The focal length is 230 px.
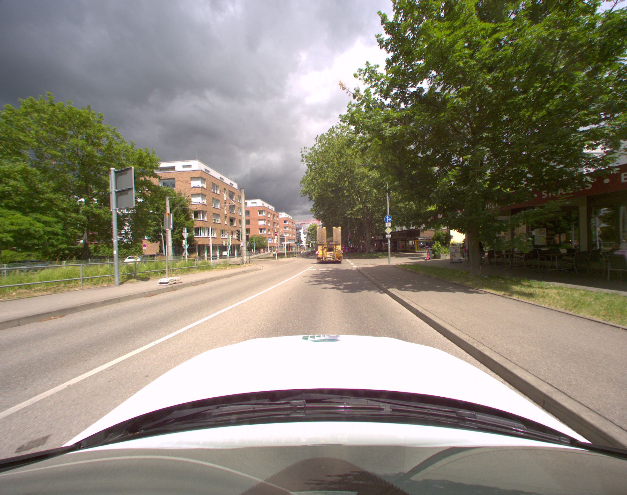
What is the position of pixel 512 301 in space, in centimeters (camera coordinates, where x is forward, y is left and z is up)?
(542, -449, -127)

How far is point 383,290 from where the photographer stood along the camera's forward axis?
821 centimetres

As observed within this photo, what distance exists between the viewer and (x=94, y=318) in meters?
5.32

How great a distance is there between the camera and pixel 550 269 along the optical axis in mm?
10554

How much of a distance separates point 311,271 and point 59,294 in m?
11.5

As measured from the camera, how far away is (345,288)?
8876 mm

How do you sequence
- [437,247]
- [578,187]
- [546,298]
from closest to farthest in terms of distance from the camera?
[546,298] < [578,187] < [437,247]

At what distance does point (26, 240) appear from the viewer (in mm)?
15032

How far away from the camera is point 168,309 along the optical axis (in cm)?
598

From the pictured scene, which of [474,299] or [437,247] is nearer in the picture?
[474,299]

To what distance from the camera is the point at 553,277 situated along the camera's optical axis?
905cm

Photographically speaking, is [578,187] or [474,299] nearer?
[474,299]

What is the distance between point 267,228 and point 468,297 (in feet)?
235

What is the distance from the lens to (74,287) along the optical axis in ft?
27.6

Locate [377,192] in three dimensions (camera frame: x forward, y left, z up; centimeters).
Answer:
(901, -231, 205)

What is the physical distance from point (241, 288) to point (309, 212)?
24979 millimetres

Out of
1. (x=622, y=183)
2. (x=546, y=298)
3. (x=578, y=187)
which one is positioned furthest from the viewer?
(x=578, y=187)

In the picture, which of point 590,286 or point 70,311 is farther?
point 590,286

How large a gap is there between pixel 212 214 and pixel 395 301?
43.0m

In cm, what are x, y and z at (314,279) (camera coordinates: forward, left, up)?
(1163, 16, -163)

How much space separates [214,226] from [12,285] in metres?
37.1

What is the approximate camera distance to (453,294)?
6498 mm

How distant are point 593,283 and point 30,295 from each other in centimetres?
1765
